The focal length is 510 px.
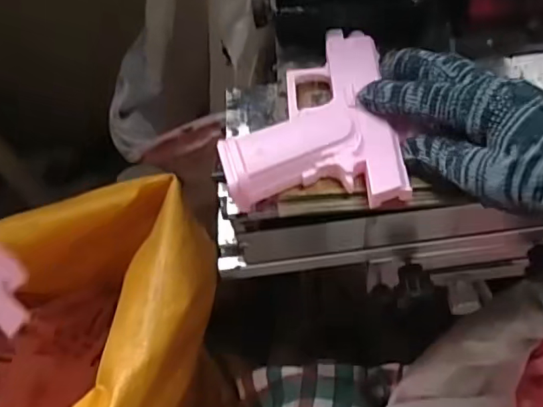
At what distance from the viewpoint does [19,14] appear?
1.165 m

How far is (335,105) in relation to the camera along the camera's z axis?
0.313m

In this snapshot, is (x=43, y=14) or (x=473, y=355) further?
(x=43, y=14)

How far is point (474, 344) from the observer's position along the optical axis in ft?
1.373

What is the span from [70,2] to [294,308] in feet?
2.948

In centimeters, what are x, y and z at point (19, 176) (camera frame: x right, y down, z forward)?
(-61.2, -7.1, 131.8)

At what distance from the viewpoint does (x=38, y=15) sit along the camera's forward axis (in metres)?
1.196

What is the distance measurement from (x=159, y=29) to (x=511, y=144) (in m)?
0.659

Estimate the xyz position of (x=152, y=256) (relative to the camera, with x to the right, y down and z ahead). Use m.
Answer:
(-0.109, 0.049, 0.494)

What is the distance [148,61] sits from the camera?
803 mm

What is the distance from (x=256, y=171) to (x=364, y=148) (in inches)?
2.53

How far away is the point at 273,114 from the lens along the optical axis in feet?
1.166

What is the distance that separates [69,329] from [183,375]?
475mm

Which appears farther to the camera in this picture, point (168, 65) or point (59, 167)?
point (59, 167)

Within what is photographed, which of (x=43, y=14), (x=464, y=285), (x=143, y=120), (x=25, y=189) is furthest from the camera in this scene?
(x=25, y=189)

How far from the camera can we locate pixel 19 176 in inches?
51.85

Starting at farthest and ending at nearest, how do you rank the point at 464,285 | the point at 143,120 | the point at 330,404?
the point at 143,120, the point at 330,404, the point at 464,285

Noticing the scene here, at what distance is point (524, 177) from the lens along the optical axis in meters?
0.231

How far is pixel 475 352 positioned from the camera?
1.375 ft

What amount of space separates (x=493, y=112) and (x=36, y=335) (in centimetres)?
81.0

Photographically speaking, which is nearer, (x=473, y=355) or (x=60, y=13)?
(x=473, y=355)

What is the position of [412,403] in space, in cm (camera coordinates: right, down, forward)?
(12.2, 17.0, 43.4)
